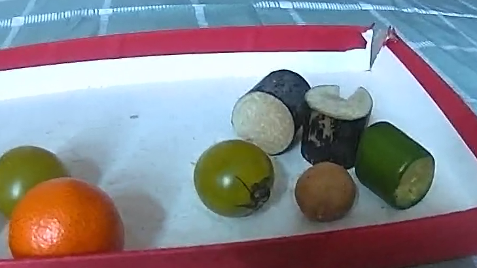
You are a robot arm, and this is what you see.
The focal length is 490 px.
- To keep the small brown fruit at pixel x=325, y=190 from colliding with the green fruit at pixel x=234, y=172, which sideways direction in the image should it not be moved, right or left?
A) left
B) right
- A) left
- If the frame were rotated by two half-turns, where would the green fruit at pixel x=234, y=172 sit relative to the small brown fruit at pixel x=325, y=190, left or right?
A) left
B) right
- A) left
